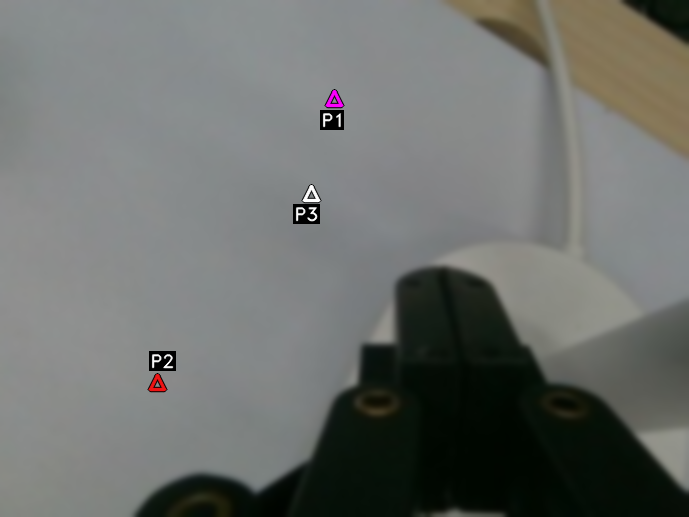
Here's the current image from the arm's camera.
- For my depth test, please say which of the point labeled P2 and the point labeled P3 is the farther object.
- the point labeled P3
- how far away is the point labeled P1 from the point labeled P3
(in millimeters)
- ~43 mm
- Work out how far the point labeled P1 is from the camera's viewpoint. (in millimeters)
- ~219 mm
